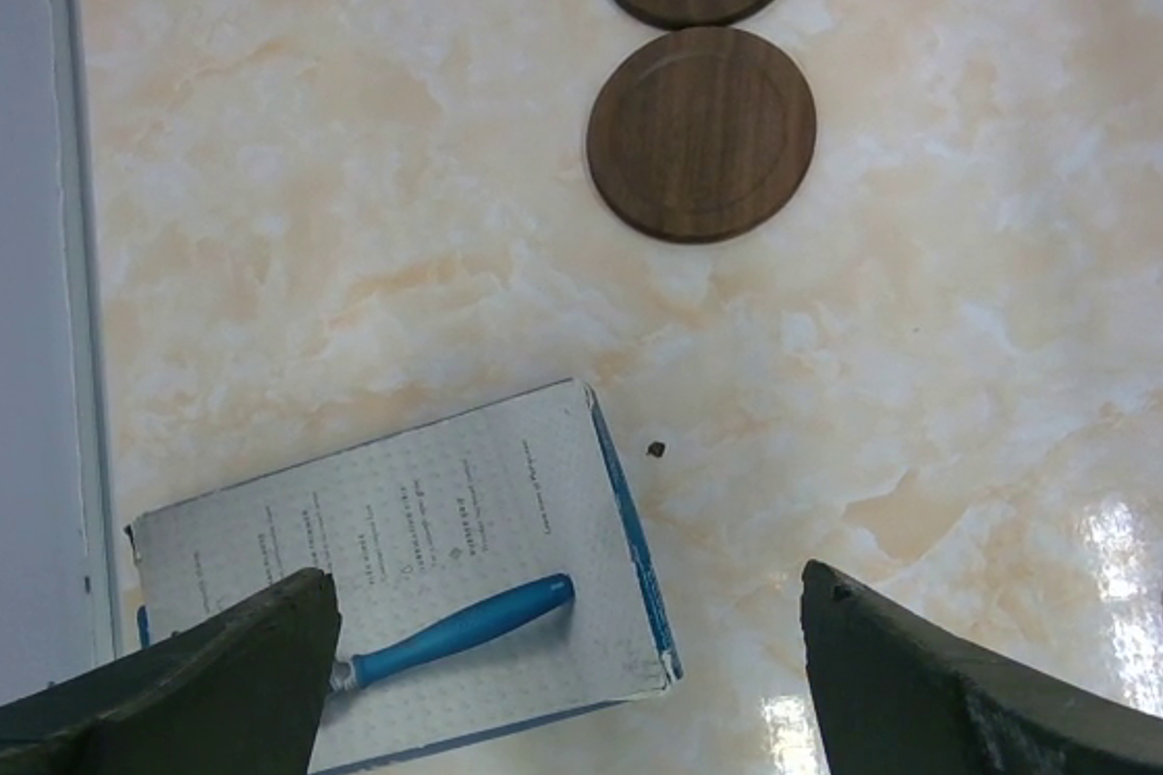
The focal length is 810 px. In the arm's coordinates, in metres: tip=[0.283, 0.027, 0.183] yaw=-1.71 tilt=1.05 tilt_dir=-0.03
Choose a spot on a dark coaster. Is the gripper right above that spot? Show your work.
Dark coaster: pixel (700, 134)
Spot straight below the gripper: (642, 603)
Gap right in the picture ≈ 0.026 m
Gap up in the picture ≈ 0.184 m
Picture right, in the arm's axes = (cos(yaw), sin(yaw)) = (cos(-1.71), sin(-1.71)) = (-0.139, -0.990)
Picture up, in the arm's axes = (-sin(yaw), cos(yaw)) = (0.990, -0.139)
Move = gap right × picture right + gap up × picture up = 0.026 × (-0.139, -0.990) + 0.184 × (0.990, -0.139) = (0.179, -0.051) m
New position = tip + move = (0.283, 0.027) + (0.179, -0.051) = (0.462, -0.024) m
Distance to move = √(0.179² + (-0.051)²) = 0.186 m
Lined up (within 0.02 m)? 0.186 ≥ 0.02, so no
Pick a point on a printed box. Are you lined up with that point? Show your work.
Printed box: pixel (443, 522)
Spot straight below the gripper: (642, 603)
Gap right in the picture ≈ -0.071 m
Gap up in the picture ≈ 0.029 m
Picture right, in the arm's axes = (cos(yaw), sin(yaw)) = (cos(-1.71), sin(-1.71)) = (-0.139, -0.990)
Picture up, in the arm's axes = (-sin(yaw), cos(yaw)) = (0.990, -0.139)
Move = gap right × picture right + gap up × picture up = -0.071 × (-0.139, -0.990) + 0.029 × (0.990, -0.139) = (0.039, 0.066) m
New position = tip + move = (0.283, 0.027) + (0.039, 0.066) = (0.322, 0.093) m
Distance to move = √(0.039² + 0.066²) = 0.077 m
Lined up (within 0.02 m)? 0.077 ≥ 0.02, so no
